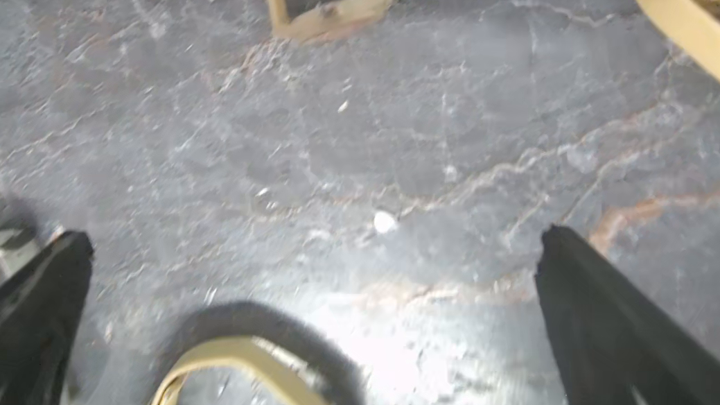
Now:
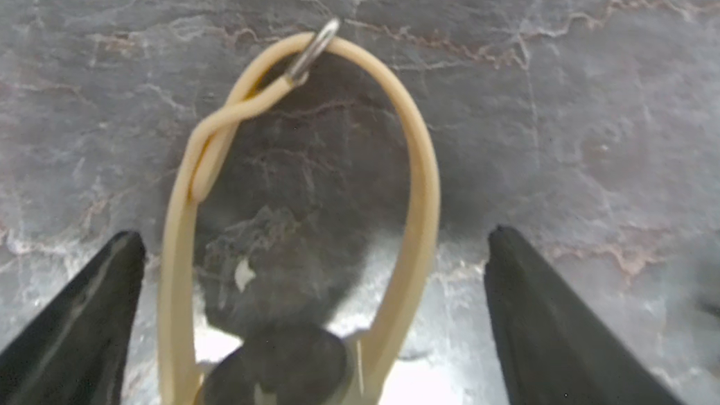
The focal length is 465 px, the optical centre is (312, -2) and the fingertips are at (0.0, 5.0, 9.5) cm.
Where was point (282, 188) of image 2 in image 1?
out of view
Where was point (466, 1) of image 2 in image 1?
out of view
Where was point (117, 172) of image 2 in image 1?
out of view
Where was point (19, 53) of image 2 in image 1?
out of view
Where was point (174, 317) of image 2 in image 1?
out of view
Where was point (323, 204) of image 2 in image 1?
out of view
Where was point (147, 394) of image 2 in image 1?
[260, 63]
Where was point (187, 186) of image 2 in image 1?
out of view
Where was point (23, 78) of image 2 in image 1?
out of view
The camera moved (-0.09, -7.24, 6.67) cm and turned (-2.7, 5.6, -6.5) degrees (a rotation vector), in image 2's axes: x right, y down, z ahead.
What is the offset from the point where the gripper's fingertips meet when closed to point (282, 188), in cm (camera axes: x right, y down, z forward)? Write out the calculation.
Same point in image 1: out of view, so can't triangulate
Depth ~ 10.4 cm
Right of the camera ~ -0.7 cm
Down from the camera ~ 4.0 cm
From the fingertips = (right, down, depth) - fingertips = (-0.7, 4.0, 10.4) - (0.0, 5.0, 9.5) = (-0.7, -1.0, 0.9) cm
Would the fingertips close on that exact spot? maybe
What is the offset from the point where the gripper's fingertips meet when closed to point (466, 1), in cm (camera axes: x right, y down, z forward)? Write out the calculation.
Same point in image 1: out of view, so can't triangulate
Depth ~ 10.3 cm
Right of the camera = (x - centre x) * depth / focal length = (466 - 312) * 10.3 / 465 = 3.4 cm
Down from the camera = (y - centre y) * depth / focal length = (1 - (-2)) * 10.3 / 465 = 0.1 cm
From the fingertips = (right, down, depth) - fingertips = (3.4, 0.1, 10.3) - (0.0, 5.0, 9.5) = (3.4, -4.9, 0.8) cm
Would the fingertips close on that exact spot? no
